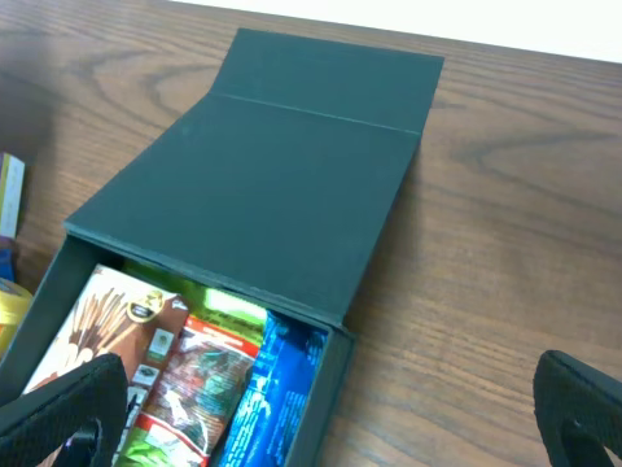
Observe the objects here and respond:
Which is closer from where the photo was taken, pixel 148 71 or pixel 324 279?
pixel 324 279

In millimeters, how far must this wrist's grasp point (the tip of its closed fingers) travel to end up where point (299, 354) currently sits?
181

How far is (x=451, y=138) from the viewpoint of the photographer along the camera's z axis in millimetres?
329

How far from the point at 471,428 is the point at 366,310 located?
101mm

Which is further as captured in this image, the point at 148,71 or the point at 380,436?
the point at 148,71

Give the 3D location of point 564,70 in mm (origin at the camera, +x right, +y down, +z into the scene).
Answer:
(202, -130, 325)

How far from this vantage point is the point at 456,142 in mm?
327

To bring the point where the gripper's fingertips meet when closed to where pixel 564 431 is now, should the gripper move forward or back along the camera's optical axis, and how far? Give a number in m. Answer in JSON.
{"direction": "back", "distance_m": 0.017}

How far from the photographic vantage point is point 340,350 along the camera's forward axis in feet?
0.853

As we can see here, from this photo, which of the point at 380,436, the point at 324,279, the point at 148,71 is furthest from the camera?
the point at 148,71

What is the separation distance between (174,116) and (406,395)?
0.314 m

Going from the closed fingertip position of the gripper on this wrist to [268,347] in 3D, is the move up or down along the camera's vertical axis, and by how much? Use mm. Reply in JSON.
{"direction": "down", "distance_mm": 39}

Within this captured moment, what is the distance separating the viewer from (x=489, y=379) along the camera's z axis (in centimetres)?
27.2

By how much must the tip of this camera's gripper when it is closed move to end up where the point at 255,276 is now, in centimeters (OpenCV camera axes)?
(-3.5, -0.9, 15.6)

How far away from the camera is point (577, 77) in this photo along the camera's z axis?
321mm

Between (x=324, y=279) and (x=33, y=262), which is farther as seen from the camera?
(x=33, y=262)

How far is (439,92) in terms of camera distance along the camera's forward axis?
0.344 metres

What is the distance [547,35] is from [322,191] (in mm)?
228

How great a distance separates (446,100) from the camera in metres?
0.340

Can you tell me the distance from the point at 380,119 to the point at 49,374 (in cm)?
30.3

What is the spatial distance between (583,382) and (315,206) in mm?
223

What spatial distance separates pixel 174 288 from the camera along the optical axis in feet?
1.058

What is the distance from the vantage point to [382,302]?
0.993ft

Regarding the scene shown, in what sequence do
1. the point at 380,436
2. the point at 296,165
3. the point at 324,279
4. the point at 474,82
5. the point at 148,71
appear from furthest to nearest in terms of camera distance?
the point at 148,71 → the point at 474,82 → the point at 296,165 → the point at 380,436 → the point at 324,279

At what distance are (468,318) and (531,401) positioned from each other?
63mm

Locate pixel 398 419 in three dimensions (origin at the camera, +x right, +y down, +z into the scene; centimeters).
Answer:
(5.8, 12.4, 27.7)

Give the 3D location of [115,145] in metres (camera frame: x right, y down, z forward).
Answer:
(-0.185, -0.083, 0.402)
